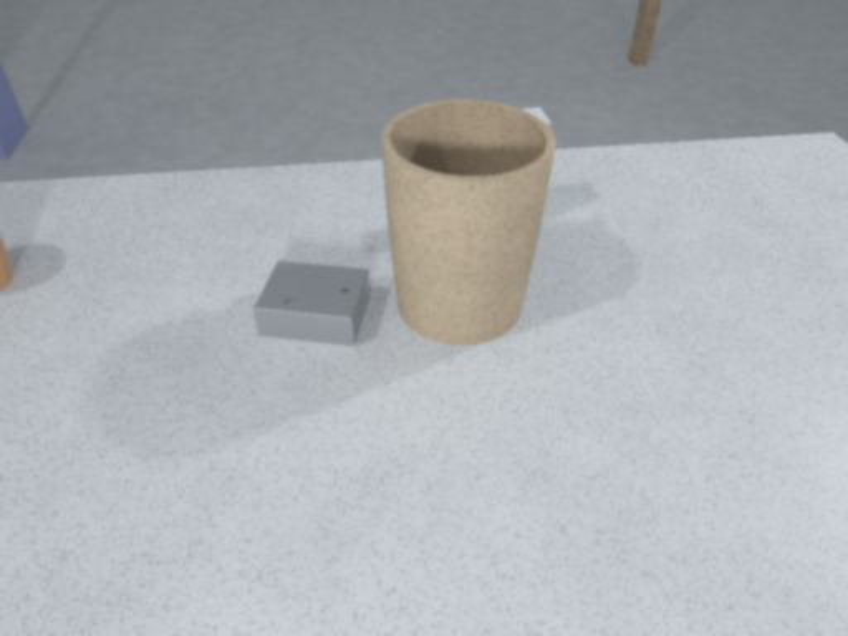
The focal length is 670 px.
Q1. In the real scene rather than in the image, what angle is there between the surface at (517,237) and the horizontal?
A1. about 87°

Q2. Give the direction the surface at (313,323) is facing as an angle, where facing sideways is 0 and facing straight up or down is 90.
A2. about 1°

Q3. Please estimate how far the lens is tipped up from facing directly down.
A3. about 48°

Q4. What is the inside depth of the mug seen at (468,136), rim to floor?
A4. about 11.2 centimeters

